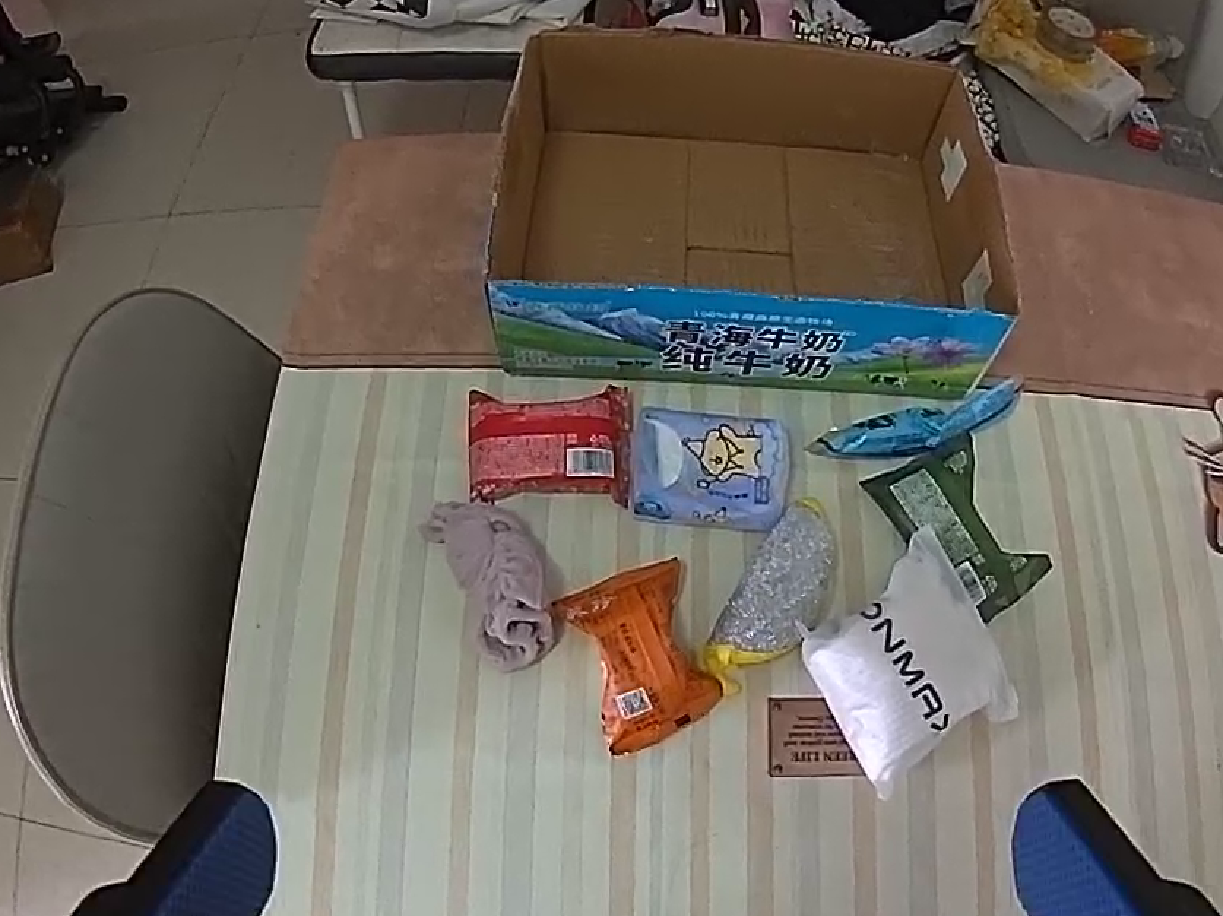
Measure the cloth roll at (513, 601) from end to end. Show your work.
Physical span ≈ 11.0 cm
Edge pixels: (464, 501), (542, 658)
Span in pixels = √((542 - 464)² + (658 - 501)²) = 175 px
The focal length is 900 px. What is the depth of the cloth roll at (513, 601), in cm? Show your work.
Distance = focal length · physical span / span in pixels = 900 · 11.0 / 175 = 56.6 cm
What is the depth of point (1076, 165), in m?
1.142
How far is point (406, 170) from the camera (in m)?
0.708
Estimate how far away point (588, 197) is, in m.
0.686
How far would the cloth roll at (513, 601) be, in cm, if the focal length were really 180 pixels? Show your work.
Distance = focal length · physical span / span in pixels = 180 · 11.0 / 175 = 11.3 cm
